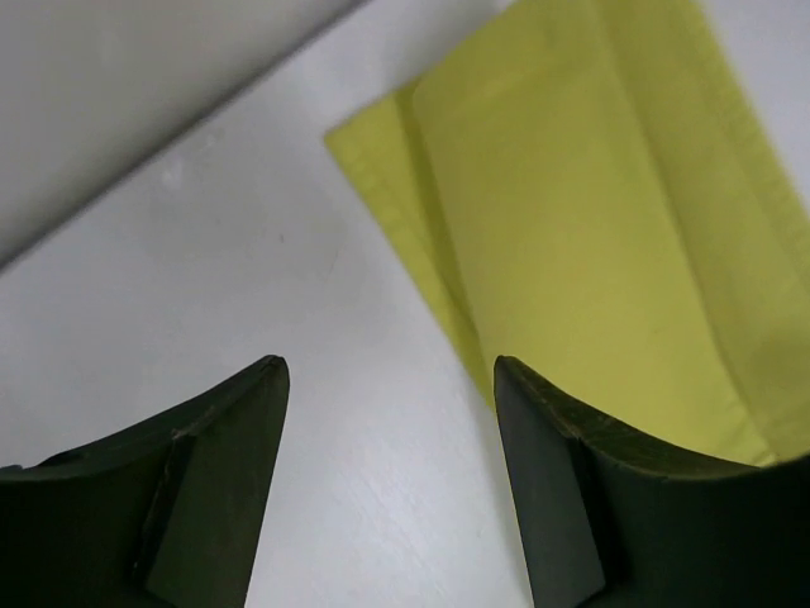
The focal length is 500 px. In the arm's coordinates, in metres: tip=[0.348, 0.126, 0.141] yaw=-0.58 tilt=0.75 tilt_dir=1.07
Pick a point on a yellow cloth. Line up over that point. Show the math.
Yellow cloth: pixel (580, 195)
Spot straight below the gripper: (415, 307)
Gap right in the picture ≈ 0.085 m
Gap up in the picture ≈ 0.060 m
Picture right, in the arm's axes = (cos(yaw), sin(yaw)) = (cos(-0.58), sin(-0.58)) = (0.836, -0.548)
Picture up, in the arm's axes = (-sin(yaw), cos(yaw)) = (0.548, 0.836)
Move = gap right * picture right + gap up * picture up = 0.085 * (0.836, -0.548) + 0.060 * (0.548, 0.836) = (0.104, 0.004) m
New position = tip + move = (0.348, 0.126) + (0.104, 0.004) = (0.452, 0.130) m
Length of the move = sqrt(0.104^2 + 0.004^2) = 0.104 m
Already lined up (within 0.02 m)? 0.104 >= 0.02, so no
